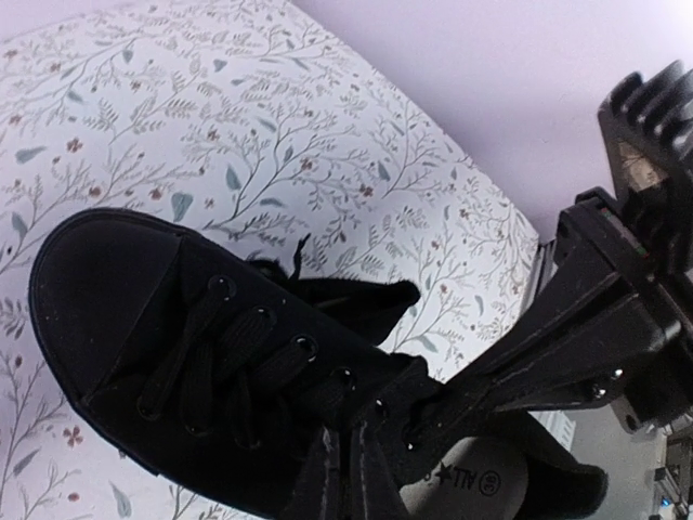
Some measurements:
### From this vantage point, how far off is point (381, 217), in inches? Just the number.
16.1

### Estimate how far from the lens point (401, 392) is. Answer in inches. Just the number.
4.6

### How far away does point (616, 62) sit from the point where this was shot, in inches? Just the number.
15.6

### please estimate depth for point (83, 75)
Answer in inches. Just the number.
12.0

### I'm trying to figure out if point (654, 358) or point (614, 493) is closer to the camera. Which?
point (654, 358)

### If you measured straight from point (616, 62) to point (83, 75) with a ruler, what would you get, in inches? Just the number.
27.8

